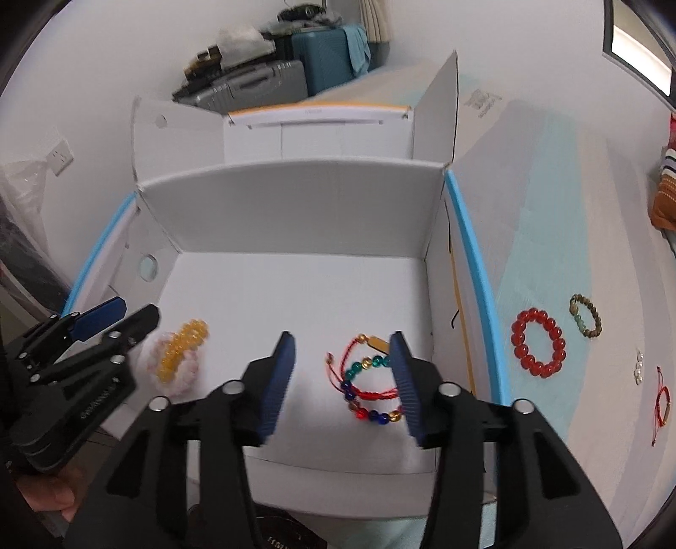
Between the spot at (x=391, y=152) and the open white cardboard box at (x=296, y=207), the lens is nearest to the open white cardboard box at (x=296, y=207).
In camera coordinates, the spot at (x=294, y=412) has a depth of 19.9 centimetres.
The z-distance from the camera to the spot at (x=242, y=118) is 38.8 centimetres.
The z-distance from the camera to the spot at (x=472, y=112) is 62.4 centimetres.
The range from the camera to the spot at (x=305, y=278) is 27.9 centimetres.
